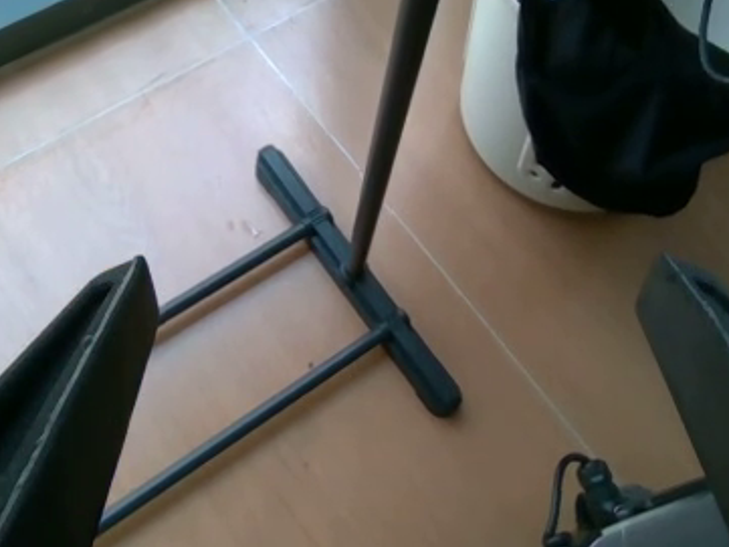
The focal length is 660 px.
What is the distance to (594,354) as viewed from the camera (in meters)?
0.829

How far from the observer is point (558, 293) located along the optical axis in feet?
2.812

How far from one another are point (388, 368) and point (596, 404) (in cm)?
25.8

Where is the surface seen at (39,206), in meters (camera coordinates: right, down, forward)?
(-0.426, -0.087, 0.864)

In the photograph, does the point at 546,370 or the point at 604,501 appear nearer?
the point at 604,501

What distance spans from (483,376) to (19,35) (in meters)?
0.782

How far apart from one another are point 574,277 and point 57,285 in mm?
662

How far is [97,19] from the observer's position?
3.195 feet

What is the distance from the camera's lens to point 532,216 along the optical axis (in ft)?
2.956

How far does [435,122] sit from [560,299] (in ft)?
1.024

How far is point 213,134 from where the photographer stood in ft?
3.043

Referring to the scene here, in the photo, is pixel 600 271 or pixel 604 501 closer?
pixel 604 501

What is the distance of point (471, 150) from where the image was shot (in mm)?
939

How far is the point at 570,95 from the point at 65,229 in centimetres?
63.3

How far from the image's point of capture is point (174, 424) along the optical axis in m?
0.767

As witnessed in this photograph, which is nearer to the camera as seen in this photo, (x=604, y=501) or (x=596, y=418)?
(x=604, y=501)

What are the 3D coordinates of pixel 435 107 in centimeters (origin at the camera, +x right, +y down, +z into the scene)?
(10.3, -24.0, 97.3)

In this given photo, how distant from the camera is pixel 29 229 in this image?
33.52 inches

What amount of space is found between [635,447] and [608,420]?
0.140 ft

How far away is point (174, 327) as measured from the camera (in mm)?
813

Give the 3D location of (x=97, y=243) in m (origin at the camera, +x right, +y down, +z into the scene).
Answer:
(-0.344, -0.039, 0.850)
